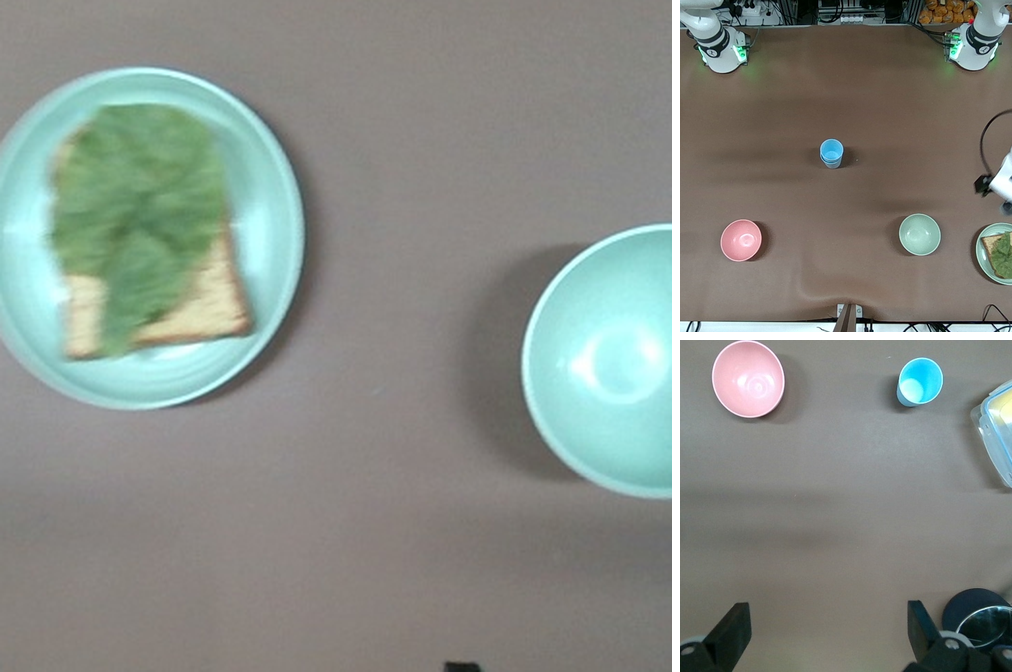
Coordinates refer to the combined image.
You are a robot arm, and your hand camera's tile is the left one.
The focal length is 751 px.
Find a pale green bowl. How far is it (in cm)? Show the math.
Pixel: (668, 356)
Edges: (667, 224), (667, 499)
Size in pixels = 499 - 224 = 275 px
Real size: about 13.8 cm
Depth = focal length * real size / size in pixels = 751 * 13.8 / 275 = 37.7 cm
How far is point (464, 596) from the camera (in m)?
0.448
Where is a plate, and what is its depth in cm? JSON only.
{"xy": [12, 240], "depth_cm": 46.3}
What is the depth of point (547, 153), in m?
0.422
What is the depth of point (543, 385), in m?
0.401
